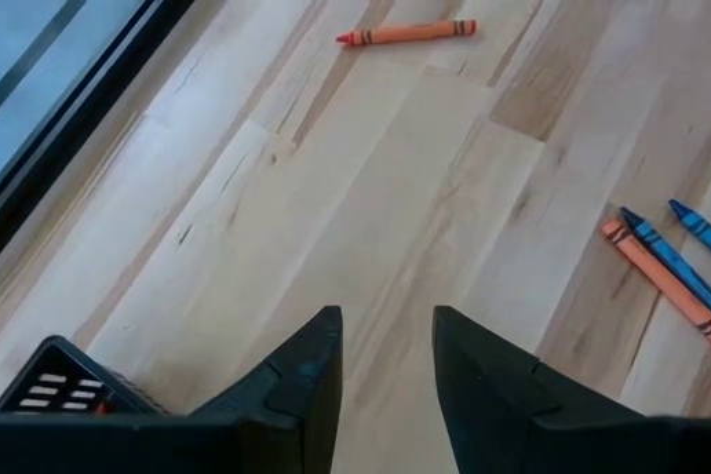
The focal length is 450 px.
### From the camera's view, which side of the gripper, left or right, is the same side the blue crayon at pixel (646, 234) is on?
right

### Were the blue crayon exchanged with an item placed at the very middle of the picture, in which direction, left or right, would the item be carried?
right

